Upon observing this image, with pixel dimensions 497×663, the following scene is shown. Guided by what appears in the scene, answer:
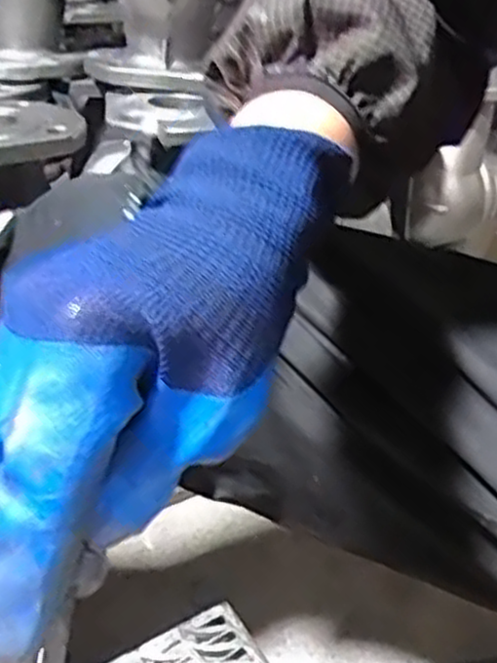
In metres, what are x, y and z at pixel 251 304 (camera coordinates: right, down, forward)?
(0.001, -0.008, 0.229)

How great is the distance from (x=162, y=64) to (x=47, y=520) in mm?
627

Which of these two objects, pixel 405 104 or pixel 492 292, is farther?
pixel 492 292

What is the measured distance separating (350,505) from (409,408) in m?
0.088

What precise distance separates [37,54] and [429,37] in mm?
600

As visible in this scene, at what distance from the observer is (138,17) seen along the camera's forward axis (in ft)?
2.399

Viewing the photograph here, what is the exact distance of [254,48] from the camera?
0.975 ft

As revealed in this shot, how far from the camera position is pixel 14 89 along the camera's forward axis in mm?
746

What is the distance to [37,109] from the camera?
680mm

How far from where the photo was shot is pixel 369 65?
281 mm

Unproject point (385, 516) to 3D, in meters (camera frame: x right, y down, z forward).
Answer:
(0.075, 0.101, 0.421)

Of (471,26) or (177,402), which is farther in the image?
(471,26)

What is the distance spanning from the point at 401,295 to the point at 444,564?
0.496 ft

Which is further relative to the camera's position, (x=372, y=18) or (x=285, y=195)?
(x=372, y=18)

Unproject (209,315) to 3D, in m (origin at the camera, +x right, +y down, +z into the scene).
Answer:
(-0.011, -0.005, 0.220)

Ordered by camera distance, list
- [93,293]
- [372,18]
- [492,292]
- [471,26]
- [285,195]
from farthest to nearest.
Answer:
1. [492,292]
2. [471,26]
3. [372,18]
4. [285,195]
5. [93,293]

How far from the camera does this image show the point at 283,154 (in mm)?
256

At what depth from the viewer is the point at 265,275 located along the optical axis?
23.3cm

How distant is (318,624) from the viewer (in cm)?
70.2

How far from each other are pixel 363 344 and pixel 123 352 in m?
0.202

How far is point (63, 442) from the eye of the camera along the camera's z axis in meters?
0.201

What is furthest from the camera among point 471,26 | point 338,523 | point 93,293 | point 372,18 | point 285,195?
point 338,523

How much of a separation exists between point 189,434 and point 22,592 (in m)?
0.061
